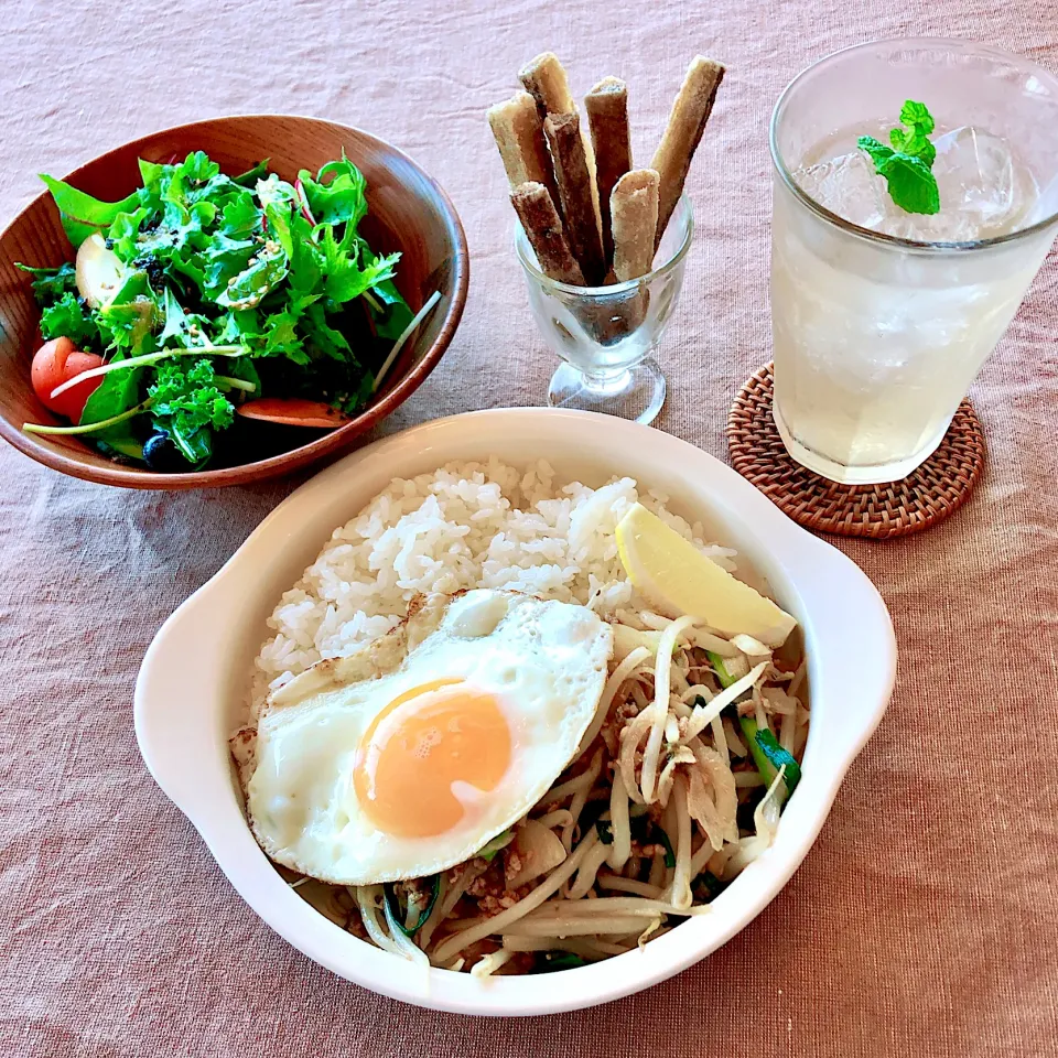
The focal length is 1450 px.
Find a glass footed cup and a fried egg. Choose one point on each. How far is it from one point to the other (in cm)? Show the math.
Glass footed cup: pixel (610, 327), depth ~ 49.7 cm
Fried egg: pixel (424, 735), depth ~ 44.0 cm
Offset in the image plane ~ 14.4 cm
Depth offset = 49.7 - 44.0 = 5.7 cm
Straight-line distance = sqrt(offset in the image plane**2 + depth offset**2) = sqrt(14.4**2 + 5.7**2) = 15.5 cm
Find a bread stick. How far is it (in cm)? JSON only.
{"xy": [558, 100], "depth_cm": 46.8}
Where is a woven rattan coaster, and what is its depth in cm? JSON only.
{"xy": [853, 500], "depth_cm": 51.1}
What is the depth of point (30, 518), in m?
0.546
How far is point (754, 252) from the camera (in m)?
0.581
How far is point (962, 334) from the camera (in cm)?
45.4
